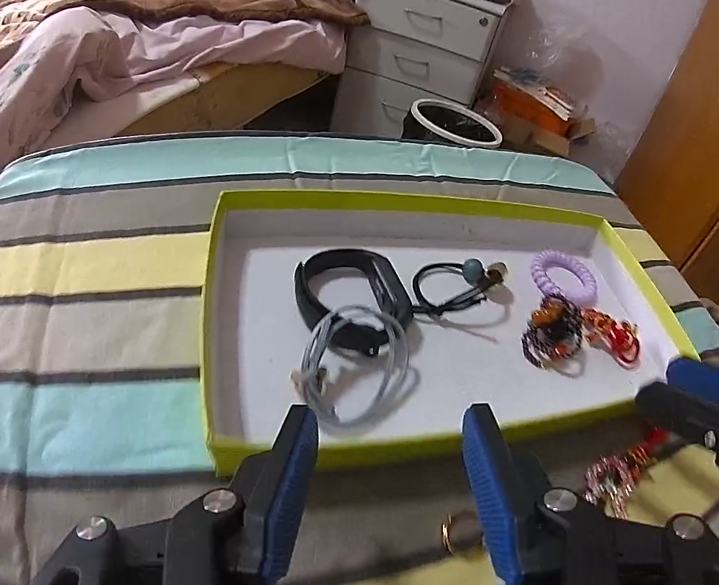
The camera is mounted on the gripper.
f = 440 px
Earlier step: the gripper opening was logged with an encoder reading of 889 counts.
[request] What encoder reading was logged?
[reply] 889 counts
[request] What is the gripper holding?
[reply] Nothing
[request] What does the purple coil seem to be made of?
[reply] Soft plastic
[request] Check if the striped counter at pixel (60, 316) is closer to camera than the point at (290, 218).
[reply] yes
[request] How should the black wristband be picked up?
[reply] Gently, by its strap
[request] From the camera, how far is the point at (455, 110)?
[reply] 112.6 centimetres
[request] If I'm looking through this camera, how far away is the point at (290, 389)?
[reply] 19.9 centimetres
